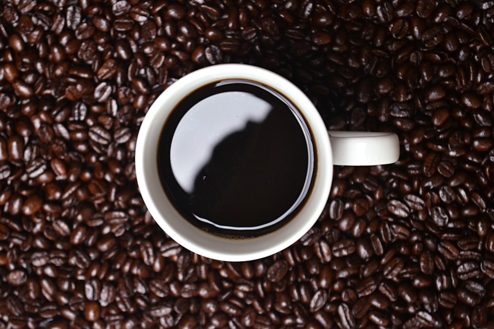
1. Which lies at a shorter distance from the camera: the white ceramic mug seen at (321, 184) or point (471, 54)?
the white ceramic mug seen at (321, 184)
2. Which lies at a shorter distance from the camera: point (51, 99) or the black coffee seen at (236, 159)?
the black coffee seen at (236, 159)
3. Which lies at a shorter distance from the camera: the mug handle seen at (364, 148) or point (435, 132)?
the mug handle seen at (364, 148)
